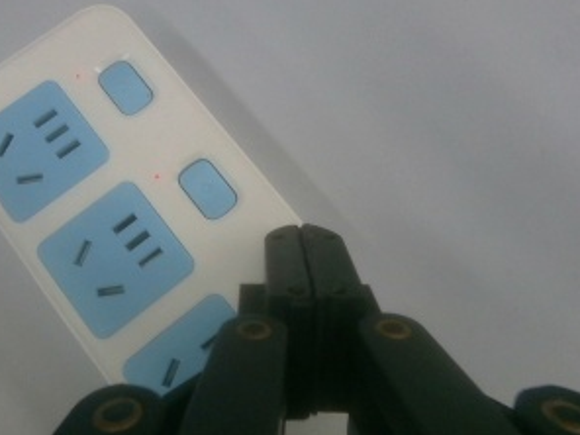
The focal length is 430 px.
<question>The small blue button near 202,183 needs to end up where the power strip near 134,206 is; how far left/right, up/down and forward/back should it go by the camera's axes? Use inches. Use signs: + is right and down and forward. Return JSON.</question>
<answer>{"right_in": -0.8, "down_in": 0.3, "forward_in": -0.1}</answer>
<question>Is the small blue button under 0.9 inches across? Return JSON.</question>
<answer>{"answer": true}</answer>
